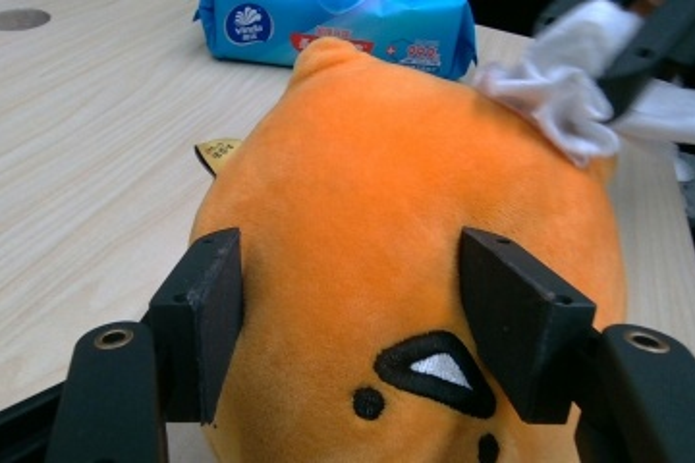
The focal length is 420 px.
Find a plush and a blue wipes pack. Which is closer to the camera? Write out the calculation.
Plush: pixel (389, 159), depth ≈ 9.5 cm
Blue wipes pack: pixel (416, 33), depth ≈ 29.9 cm
Depths: 9.5 < 29.9
Closer: plush
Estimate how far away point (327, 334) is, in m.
0.08
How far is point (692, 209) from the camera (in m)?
1.25
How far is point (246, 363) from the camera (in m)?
0.09
